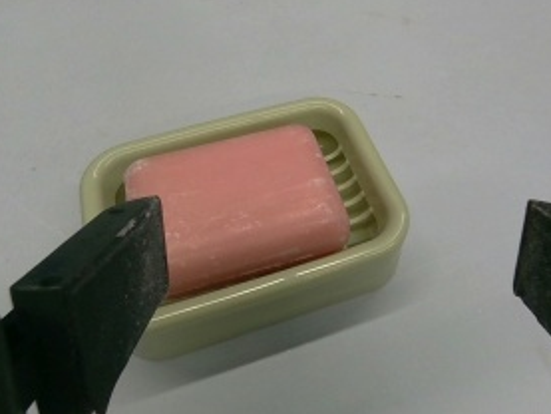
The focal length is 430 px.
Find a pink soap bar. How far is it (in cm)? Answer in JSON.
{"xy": [255, 217], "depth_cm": 15.2}
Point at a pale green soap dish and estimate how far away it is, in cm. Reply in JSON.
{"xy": [199, 319], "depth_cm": 14.9}
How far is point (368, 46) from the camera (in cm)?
26.7
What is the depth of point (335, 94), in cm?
24.5
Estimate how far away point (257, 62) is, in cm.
25.8
